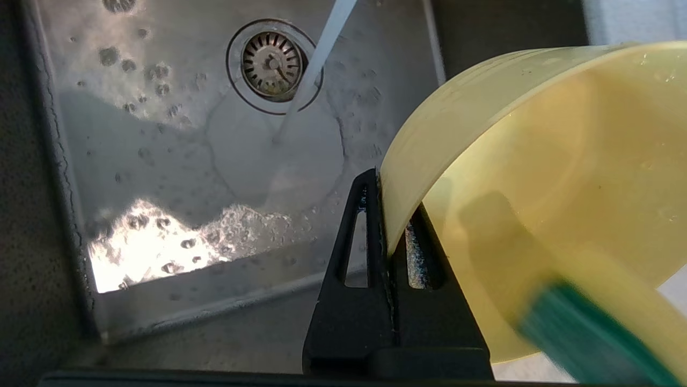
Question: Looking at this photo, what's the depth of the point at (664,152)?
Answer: about 4.9 inches

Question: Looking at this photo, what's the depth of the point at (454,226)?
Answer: about 6.7 inches

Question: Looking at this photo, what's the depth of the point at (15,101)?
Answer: about 12.0 inches

